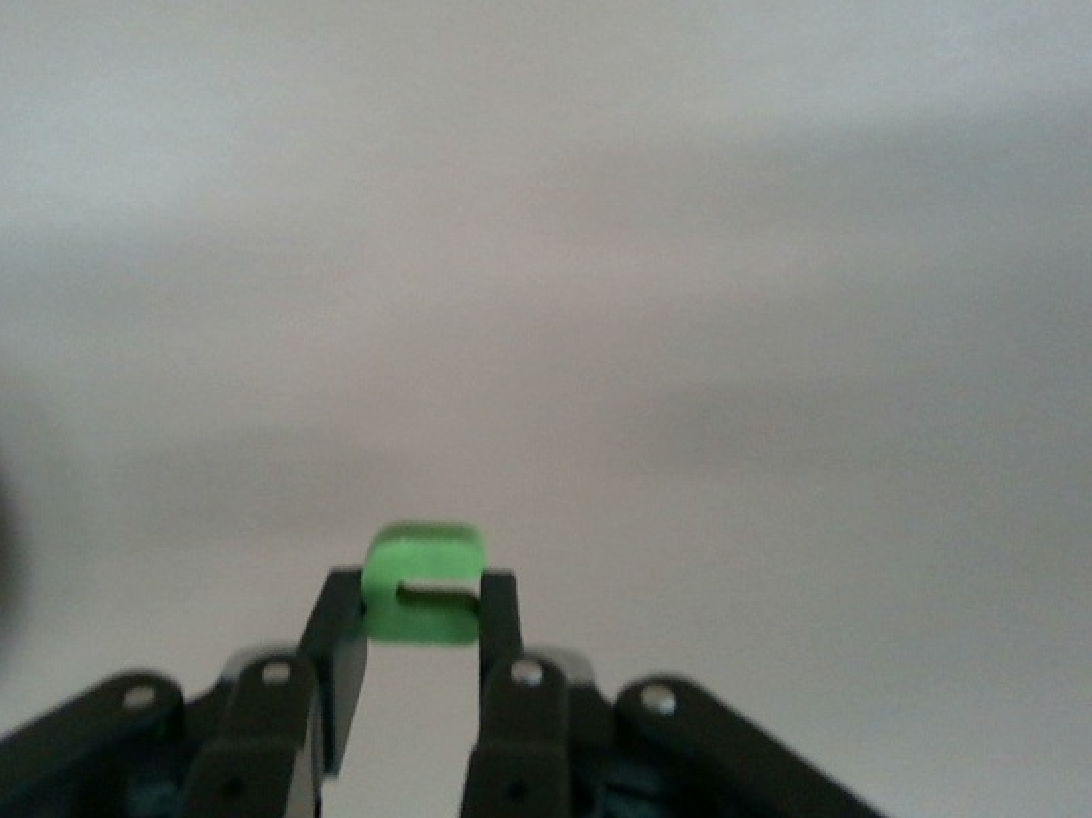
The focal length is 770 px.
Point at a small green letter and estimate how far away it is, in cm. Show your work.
Position in the image: (422, 586)
Edge pixels: (419, 644), (424, 524)
Apparent size = sqrt((424 - 419)**2 + (644 - 524)**2) = 120 px
Physical size ~ 2.3 cm
Depth = focal length * physical size / apparent size = 770 * 2.3 / 120 = 14.8 cm
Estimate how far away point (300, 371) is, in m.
0.272
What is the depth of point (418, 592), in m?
0.152
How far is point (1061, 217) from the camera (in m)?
0.245
